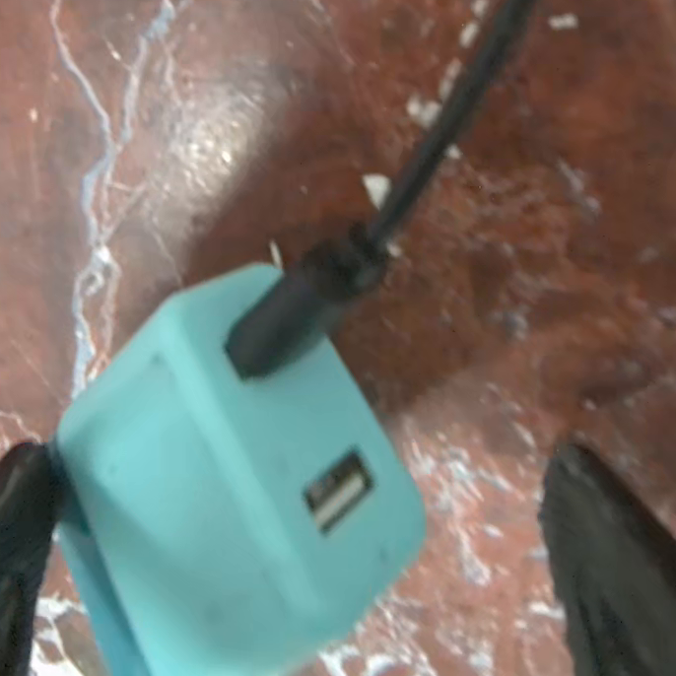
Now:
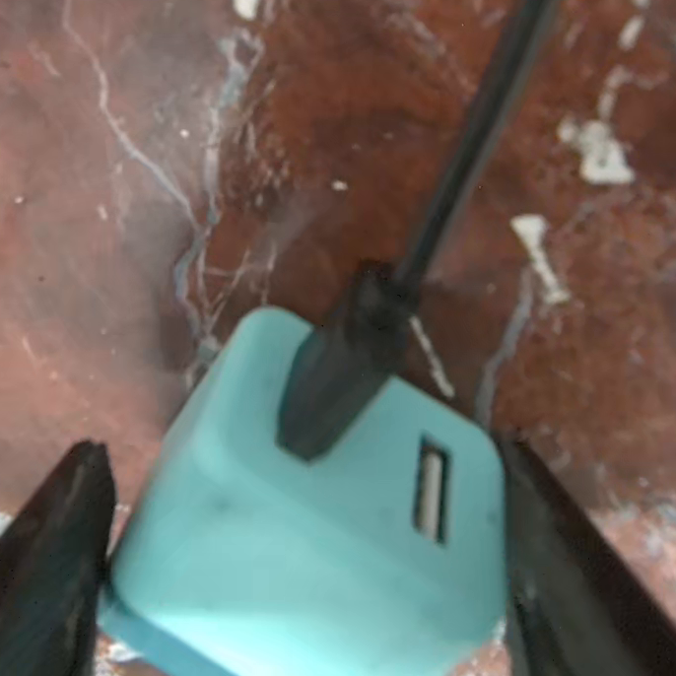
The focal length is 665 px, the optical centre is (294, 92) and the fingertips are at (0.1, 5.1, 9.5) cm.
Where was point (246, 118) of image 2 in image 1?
[168, 51]
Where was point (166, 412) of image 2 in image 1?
[51, 316]
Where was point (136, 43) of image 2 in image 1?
out of view
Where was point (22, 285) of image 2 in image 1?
out of view
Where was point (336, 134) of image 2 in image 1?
[237, 78]
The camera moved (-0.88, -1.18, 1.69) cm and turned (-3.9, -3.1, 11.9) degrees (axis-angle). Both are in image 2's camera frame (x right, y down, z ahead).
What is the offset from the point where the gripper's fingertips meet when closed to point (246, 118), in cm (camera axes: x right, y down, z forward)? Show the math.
In image 1: (168, 51)
Lens distortion: small
With the camera's turn undone = (168, 51) rotated by (3.9, 3.1, -11.9) degrees = (194, 29)
Parallax in y = 29 − 118 = -89 px
Pixels from centre = 29 − 92 = -63 px
Depth = (focal length × move down − pixels from centre × move ahead) ÷ parallax = (665 × (-1.18) − (-63) × 1.69) ÷ (-89) = (-784.7 − (-106.47)) ÷ (-89) = -678.23 ÷ (-89) = 7.6 cm
Right of the camera = (x − centre x) × depth ÷ focal length = (246 − 294) × 7.6 ÷ 665 = -0.5 cm
Down from the camera = (y − centre y) × depth ÷ focal length = (118 − 92) × 7.6 ÷ 665 = 0.3 cm
From the fingertips = (right, down, depth) − fingertips = (-0.5, 0.3, 7.6) − (0.1, 5.1, 9.5) = (-0.6, -4.8, -1.9) cm
Between the fingers? no
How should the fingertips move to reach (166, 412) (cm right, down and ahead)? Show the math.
In image 1: (51, 316)
Lens distortion: small
With the camera's turn undone = (51, 316) rotated by (3.9, 3.1, -11.9) degrees = (140, 303)
Parallax in y = 303 − 412 = -109 px
Pixels from centre = 303 − 92 = 211 px
Depth = (focal length × move down − pixels from centre × move ahead) ÷ parallax = (665 × (-1.18) − 211 × 1.69) ÷ (-109) = (-784.7 − 356.59) ÷ (-109) = -1141.29 ÷ (-109) = 10.5 cm
Right of the camera ≈ -2.0 cm
Down from the camera ≈ 4.7 cm
From the fingertips = (right, down, depth) − fingertips = (-2.0, 4.7, 10.5) − (0.1, 5.1, 9.5) = (-2.1, -0.4, 1.0) cm
Between the fingers? maybe
